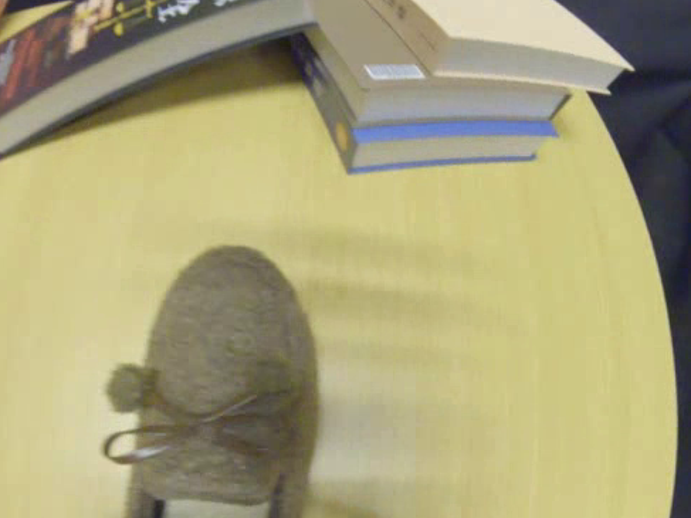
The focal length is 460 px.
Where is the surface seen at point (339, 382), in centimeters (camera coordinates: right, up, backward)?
(-0.3, -7.7, -24.1)

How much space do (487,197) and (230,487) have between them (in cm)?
27.9

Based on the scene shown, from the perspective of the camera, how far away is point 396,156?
1.020 ft

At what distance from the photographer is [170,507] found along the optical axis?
0.173 m

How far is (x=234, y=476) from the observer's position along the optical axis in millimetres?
149

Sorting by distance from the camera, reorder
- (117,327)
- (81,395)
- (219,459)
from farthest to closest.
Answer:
(117,327)
(81,395)
(219,459)

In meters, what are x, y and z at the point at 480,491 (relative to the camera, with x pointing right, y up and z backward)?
(0.081, -0.145, -0.219)

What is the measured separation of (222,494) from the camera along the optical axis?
0.146 meters

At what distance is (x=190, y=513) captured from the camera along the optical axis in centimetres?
17.4

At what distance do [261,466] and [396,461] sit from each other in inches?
3.81

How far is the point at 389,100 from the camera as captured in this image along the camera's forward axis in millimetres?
265

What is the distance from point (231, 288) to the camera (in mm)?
194

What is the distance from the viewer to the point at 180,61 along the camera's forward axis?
0.274 meters

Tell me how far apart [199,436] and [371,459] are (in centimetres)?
10.6

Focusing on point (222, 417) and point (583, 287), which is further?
point (583, 287)

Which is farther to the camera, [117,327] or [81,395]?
[117,327]

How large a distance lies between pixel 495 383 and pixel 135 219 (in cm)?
25.5
